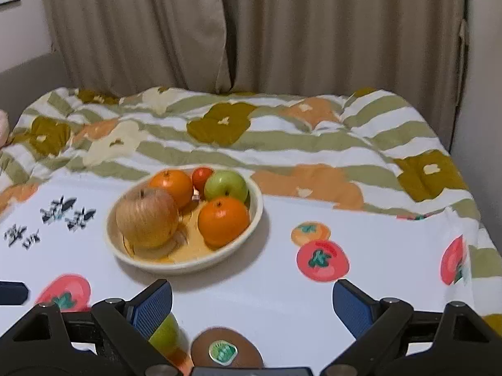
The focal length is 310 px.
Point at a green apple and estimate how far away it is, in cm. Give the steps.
Pixel: (223, 182)
Opposite edges: (205, 184), (247, 186)
Size in the image = √((247 - 205)² + (186 - 184)²) = 42 px
True size ≈ 5.2 cm
Depth = focal length × true size / size in the image = 310 × 5.2 / 42 = 38.4 cm
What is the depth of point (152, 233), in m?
0.319
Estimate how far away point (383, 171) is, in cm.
73.2
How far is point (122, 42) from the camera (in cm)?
134.2
